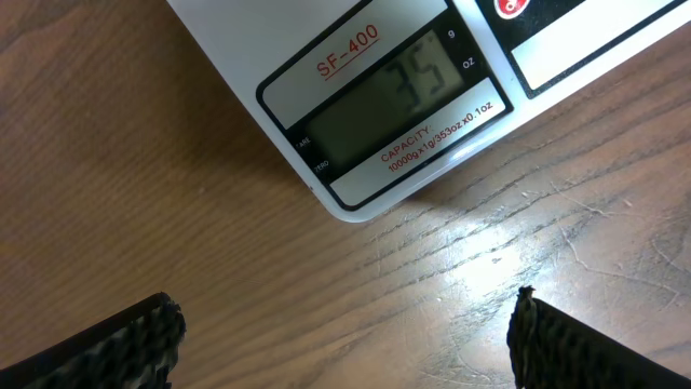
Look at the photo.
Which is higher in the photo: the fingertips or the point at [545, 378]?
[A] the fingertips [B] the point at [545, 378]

A

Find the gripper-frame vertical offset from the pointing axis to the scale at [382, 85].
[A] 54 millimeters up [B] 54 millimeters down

A

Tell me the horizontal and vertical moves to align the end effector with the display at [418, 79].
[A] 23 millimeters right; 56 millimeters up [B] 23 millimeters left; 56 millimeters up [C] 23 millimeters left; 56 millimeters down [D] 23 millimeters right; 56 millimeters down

A

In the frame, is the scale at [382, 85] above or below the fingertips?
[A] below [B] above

B

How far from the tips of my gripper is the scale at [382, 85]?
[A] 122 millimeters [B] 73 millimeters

B

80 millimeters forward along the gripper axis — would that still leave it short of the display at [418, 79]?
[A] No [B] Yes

A

